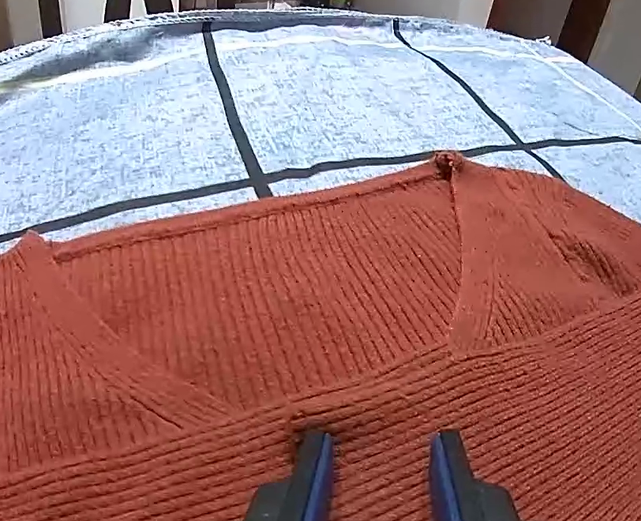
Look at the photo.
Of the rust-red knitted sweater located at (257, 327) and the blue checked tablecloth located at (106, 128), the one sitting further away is the blue checked tablecloth.
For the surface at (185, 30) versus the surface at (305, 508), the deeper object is the surface at (185, 30).
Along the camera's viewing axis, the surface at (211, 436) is 5in out.
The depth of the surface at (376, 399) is 5in.
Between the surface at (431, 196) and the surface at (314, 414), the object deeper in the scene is the surface at (431, 196).
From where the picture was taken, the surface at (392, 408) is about 5in away.
